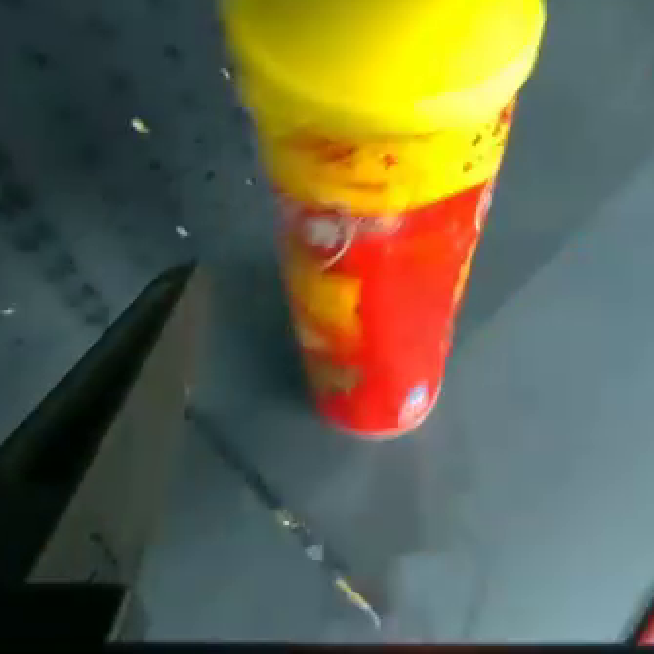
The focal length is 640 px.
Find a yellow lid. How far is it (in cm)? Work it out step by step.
Location: (385, 38)
Edges: (229, 41), (537, 41)
Apparent size = 537 − 229 = 308 px
Physical size ≈ 6.5 cm
Depth = focal length × physical size / apparent size = 640 × 6.5 / 308 = 13.5 cm
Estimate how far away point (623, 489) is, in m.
0.290
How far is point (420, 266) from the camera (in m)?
0.179
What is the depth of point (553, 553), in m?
0.274
